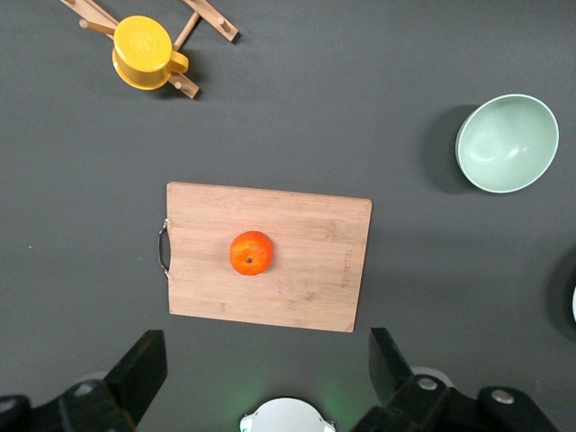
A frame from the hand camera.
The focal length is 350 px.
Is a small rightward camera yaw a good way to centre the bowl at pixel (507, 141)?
yes

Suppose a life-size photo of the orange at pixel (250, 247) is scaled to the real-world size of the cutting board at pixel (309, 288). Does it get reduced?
no

